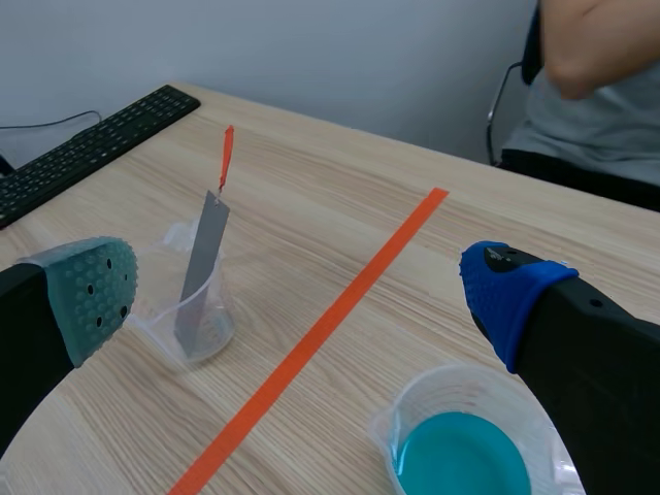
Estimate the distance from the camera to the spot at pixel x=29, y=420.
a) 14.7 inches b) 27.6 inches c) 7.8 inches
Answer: a
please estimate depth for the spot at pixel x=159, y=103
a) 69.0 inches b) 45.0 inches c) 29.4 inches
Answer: c
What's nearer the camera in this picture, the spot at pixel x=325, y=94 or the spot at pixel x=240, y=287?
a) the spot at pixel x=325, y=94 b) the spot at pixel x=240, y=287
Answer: b
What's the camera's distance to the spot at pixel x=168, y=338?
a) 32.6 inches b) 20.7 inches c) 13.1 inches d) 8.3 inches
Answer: c
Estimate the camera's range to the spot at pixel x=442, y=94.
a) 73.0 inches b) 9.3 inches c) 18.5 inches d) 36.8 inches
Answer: d
